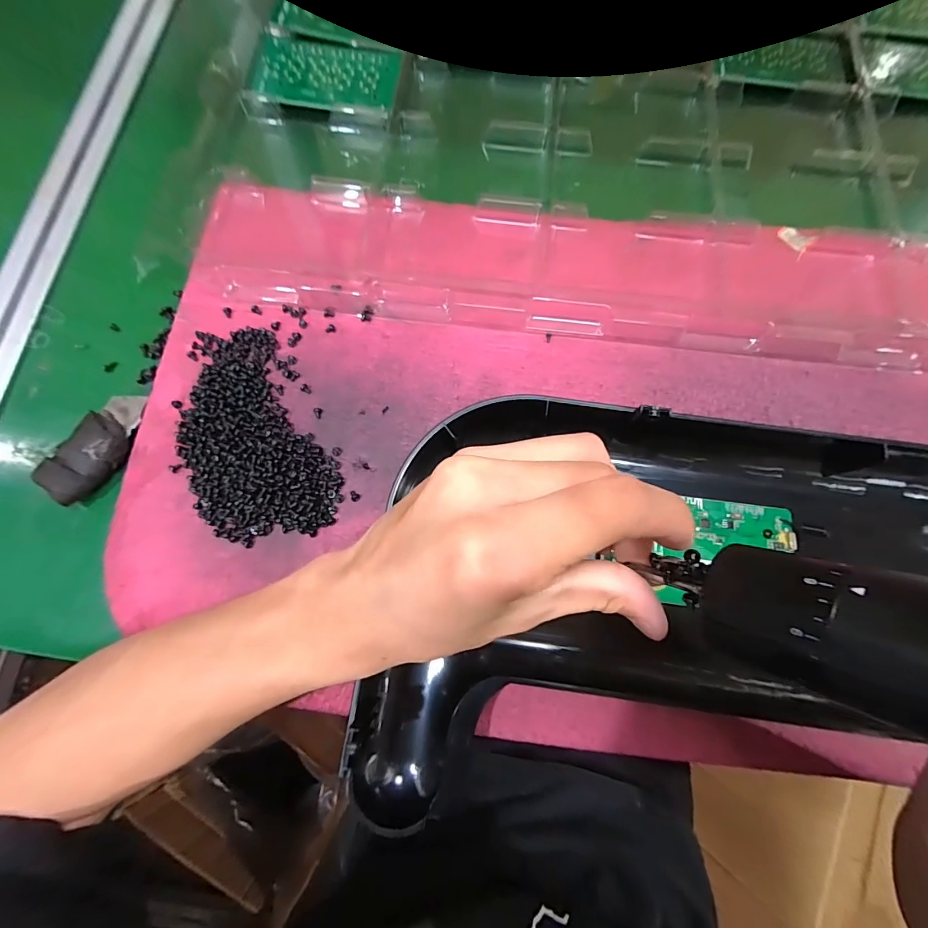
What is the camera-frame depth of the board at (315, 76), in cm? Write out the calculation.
Edge pixels: (253, 67), (398, 90)
Actual size parallel to the image plane ≈ 11.4 cm
Apparent size = √((398 - 253)² + (90 - 67)²) = 147 px
Focal length ≈ 420 px
Depth = focal length × actual size / apparent size = 420 × 11.4 / 147 = 32.6 cm
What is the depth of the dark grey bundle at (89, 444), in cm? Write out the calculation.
Edge pixels: (147, 397), (50, 498)
Actual size parallel to the image plane ≈ 8.5 cm
Apparent size = √((147 - 50)² + (498 - 397)²) = 140 px
Depth = focal length × actual size / apparent size = 420 × 8.5 / 140 = 25.5 cm
